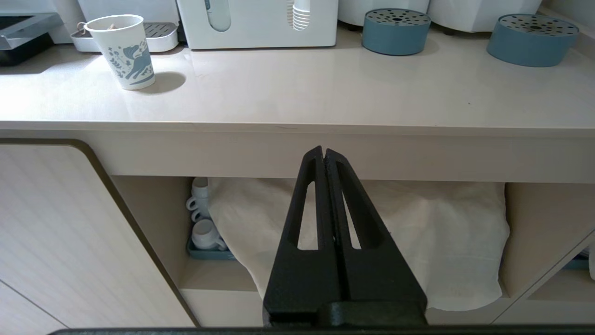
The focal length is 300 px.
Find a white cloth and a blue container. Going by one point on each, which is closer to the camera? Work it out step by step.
White cloth: pixel (443, 217), depth ~ 65.8 cm
Blue container: pixel (395, 27), depth ~ 51.4 cm
Compare the depths: 51.4 < 65.8
Closer: blue container
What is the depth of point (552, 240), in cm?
59.3
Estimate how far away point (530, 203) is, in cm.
64.5
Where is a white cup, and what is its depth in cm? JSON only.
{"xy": [207, 240], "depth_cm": 75.5}
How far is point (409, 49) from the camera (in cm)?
53.4
